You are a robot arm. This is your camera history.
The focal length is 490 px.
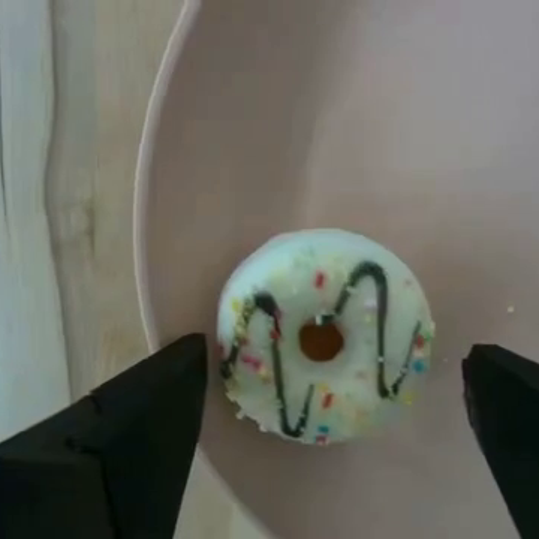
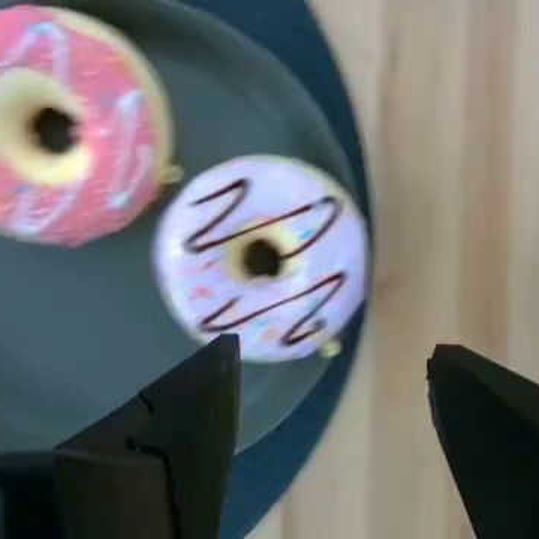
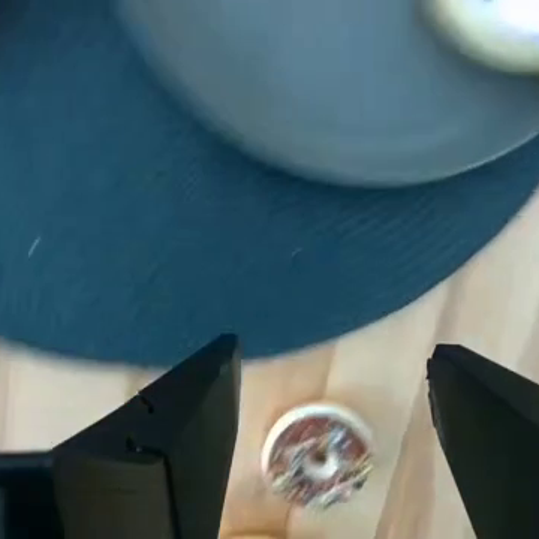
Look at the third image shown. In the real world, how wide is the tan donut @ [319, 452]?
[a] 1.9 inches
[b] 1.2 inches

a

